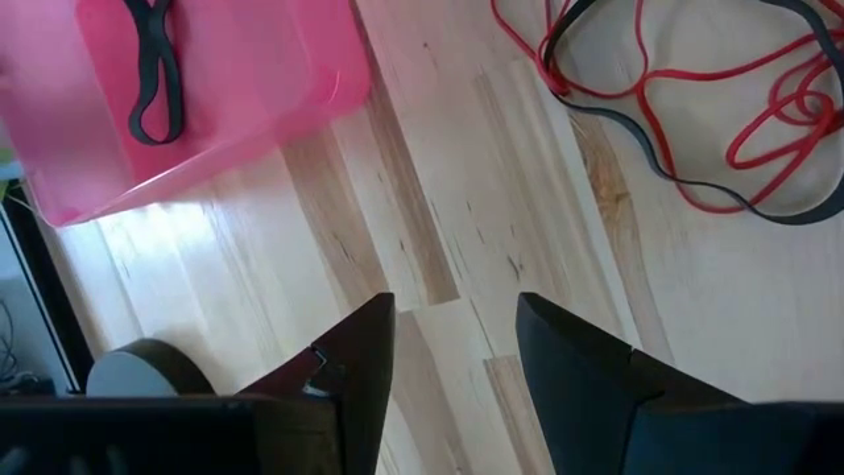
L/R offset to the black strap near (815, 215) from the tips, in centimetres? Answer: For the black strap near (815, 215): 15.3 centimetres to the right.
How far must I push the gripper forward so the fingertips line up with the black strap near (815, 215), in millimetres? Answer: Roughly 74 millimetres ahead of the tips.
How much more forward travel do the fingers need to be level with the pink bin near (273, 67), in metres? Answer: I'd say 0.196 metres.
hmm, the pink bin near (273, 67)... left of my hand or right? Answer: Hmm, left.
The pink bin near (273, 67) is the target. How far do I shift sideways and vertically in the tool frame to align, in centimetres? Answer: To line the gripper up with the pink bin near (273, 67) in its own frame, it should move 10.8 centimetres to the left and 6.7 centimetres up.
